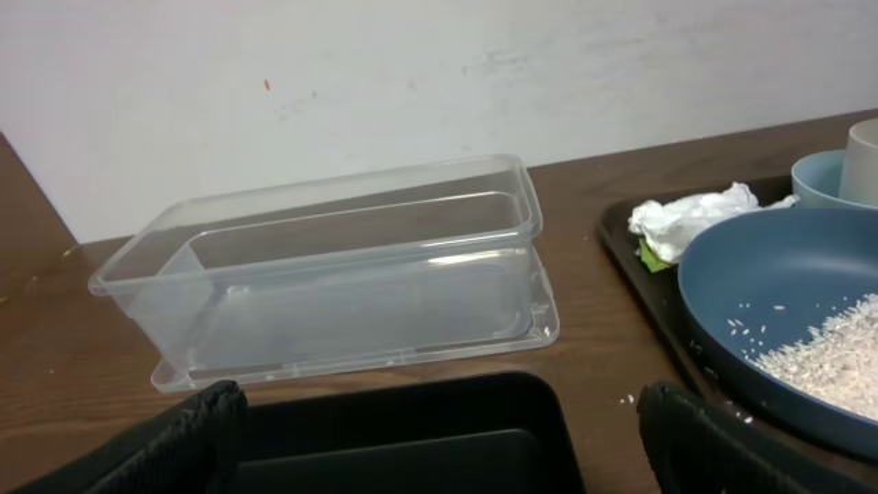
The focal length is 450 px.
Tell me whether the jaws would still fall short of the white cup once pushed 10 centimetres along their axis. Yep
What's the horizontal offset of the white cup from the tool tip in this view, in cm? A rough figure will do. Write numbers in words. Thirty-two centimetres to the right
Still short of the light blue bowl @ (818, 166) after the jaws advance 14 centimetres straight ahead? Yep
